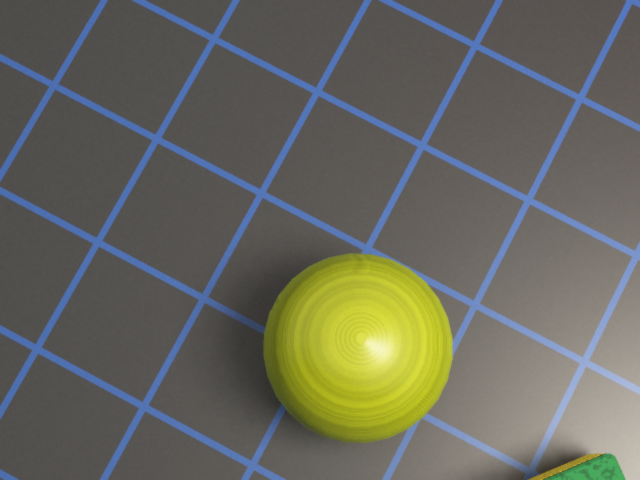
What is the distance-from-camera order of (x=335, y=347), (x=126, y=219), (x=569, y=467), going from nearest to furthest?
(x=335, y=347)
(x=569, y=467)
(x=126, y=219)

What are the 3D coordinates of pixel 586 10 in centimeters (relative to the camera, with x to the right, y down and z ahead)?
(11.5, -9.9, 52.8)

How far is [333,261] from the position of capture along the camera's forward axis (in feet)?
1.493

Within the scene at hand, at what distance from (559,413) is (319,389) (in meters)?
0.117

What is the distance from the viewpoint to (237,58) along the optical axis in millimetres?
523

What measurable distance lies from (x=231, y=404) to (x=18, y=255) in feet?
0.354

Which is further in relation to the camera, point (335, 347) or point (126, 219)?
point (126, 219)

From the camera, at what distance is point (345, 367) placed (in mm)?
430

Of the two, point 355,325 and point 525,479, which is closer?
point 355,325

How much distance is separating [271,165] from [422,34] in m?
0.086

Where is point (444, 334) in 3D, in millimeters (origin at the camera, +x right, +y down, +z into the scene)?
(46, 35, 449)

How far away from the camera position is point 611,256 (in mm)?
509

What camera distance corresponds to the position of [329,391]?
0.434 metres

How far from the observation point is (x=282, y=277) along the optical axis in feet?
1.661

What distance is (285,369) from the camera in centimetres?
44.2

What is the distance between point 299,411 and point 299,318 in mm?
35

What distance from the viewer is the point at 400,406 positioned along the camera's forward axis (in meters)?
0.439

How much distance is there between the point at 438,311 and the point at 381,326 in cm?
3.0

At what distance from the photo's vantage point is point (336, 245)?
0.509 m

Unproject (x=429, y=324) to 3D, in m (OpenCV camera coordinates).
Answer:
(0.039, 0.030, 0.442)

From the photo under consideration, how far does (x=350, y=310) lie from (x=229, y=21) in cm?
15.8

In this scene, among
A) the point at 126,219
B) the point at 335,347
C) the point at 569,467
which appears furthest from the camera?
the point at 126,219
